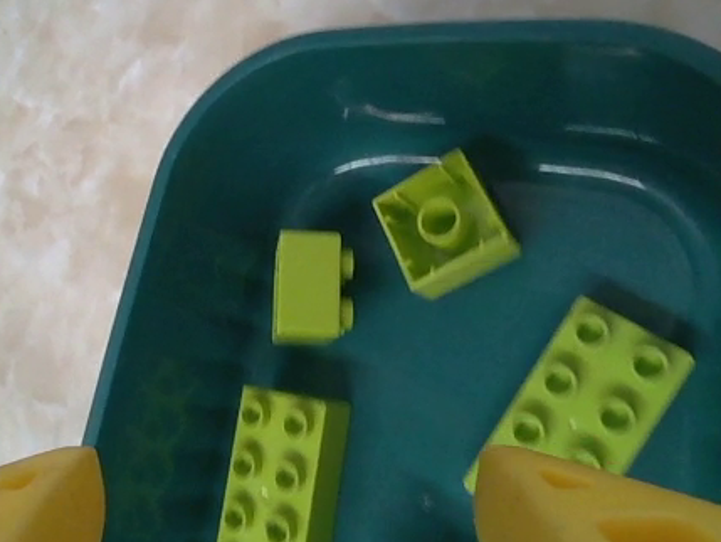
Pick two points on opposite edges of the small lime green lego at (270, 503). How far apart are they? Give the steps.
Actual size ≈ 3.5 cm
Edge pixels: (225, 496), (333, 514)
Size in pixels = sqrt((333 - 225)^2 + (514 - 496)^2) = 109 px
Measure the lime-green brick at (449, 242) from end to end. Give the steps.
Actual size ≈ 3.6 cm
Edge pixels: (411, 178), (472, 280)
Size in pixels = sqrt((472 - 411)^2 + (280 - 178)^2) = 119 px
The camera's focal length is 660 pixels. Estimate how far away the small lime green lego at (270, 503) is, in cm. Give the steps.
Depth = focal length * actual size / size in pixels = 660 * 3.5 / 109 = 21.2 cm
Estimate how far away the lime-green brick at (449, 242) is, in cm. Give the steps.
Depth = focal length * actual size / size in pixels = 660 * 3.6 / 119 = 20.0 cm
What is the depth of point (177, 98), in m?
0.30
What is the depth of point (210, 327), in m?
0.22
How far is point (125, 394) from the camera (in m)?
0.20
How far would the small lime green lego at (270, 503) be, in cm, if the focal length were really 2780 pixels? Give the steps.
Depth = focal length * actual size / size in pixels = 2780 * 3.5 / 109 = 89.3 cm
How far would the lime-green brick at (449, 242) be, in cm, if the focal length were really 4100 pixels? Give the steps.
Depth = focal length * actual size / size in pixels = 4100 * 3.6 / 119 = 124.0 cm
